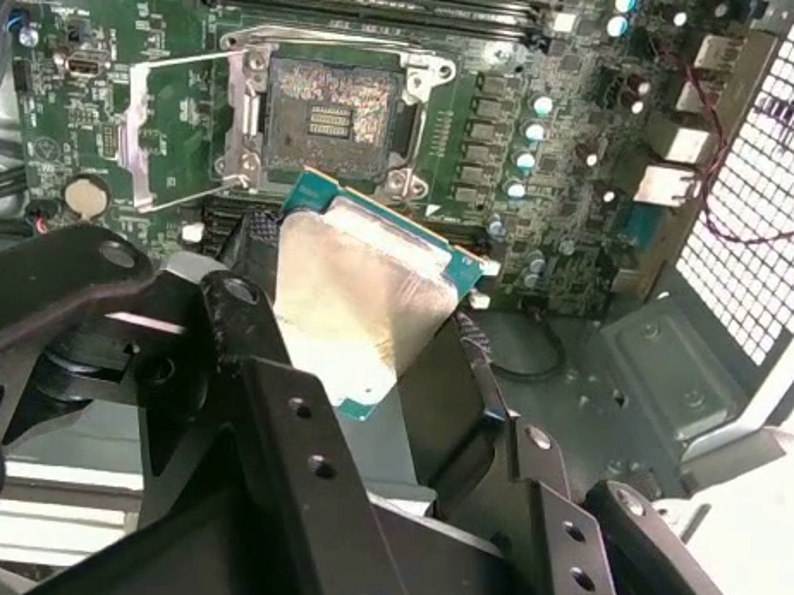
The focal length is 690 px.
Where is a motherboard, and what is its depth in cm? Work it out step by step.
Position in the image: (480, 79)
Endpoints: (23, 121), (695, 121)
Size in pixels = 695 − 23 = 672 px
Physical size ≈ 29.7 cm
Depth = focal length × physical size / size in pixels = 690 × 29.7 / 672 = 30.5 cm
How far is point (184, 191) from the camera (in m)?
0.33
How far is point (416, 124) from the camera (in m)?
0.31
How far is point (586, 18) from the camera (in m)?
0.28
